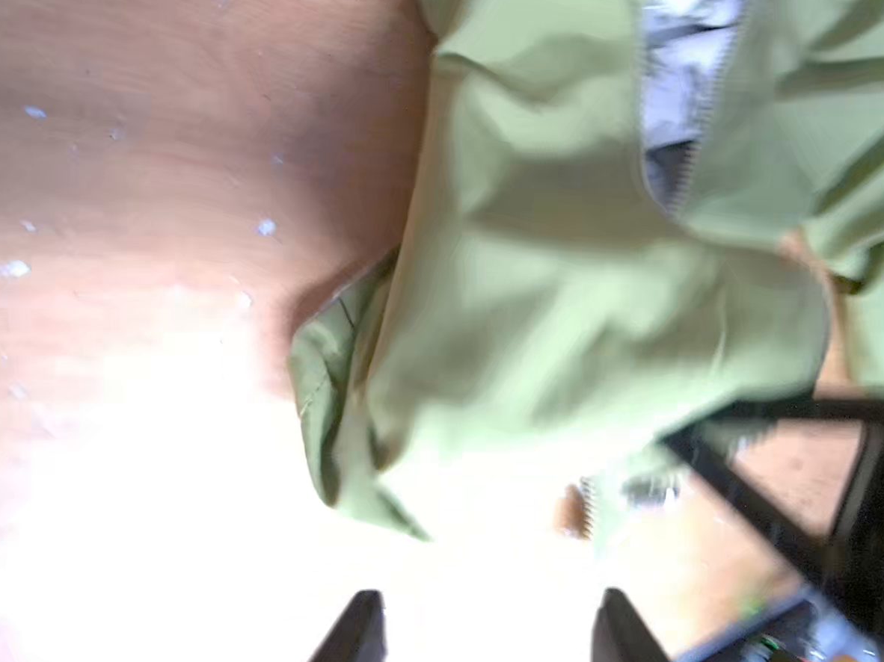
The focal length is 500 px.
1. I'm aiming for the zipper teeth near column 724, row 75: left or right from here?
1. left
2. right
2.
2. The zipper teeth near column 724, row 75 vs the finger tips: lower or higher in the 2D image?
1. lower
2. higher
2.
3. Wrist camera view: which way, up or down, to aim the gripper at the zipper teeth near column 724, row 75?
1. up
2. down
1.
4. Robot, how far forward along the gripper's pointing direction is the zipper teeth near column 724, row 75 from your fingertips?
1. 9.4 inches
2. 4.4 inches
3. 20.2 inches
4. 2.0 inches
1.
